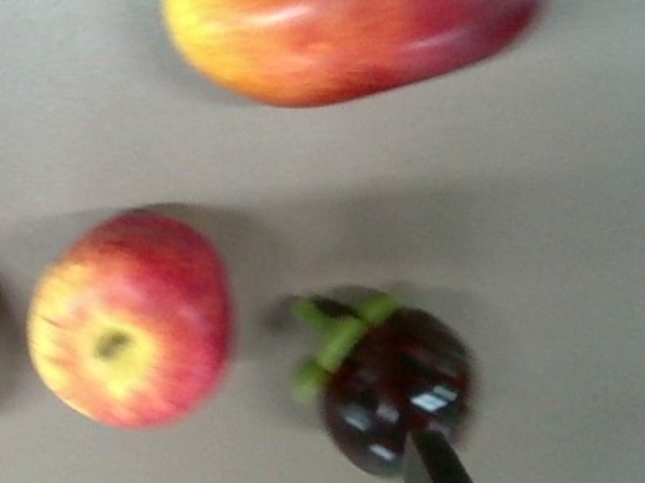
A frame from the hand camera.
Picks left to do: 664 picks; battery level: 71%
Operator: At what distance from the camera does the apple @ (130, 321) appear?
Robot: About 0.245 m.
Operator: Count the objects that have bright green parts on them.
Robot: There is one object with bright green parts.
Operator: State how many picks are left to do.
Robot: There are 664 picks left to do.
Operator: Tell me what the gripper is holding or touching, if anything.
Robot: Nothing held; its tip overlaps the dark round fruit.
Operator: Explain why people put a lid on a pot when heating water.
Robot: A lid keeps the heat and steam in, so the water boils faster.
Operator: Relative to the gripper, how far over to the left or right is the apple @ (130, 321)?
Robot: 0.022 m to the left to line up with the apple @ (130, 321).
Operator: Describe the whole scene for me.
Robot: Several fruit-like objects are spread out on a plain grey surface. A red and yellow apple is on the left, a shiny dark round fruit with green leafy parts is near the bottom, and a long red and yellow fruit is cut off by the top edge. The picture is slightly blurry, and a dark tip pokes in from the bottom.
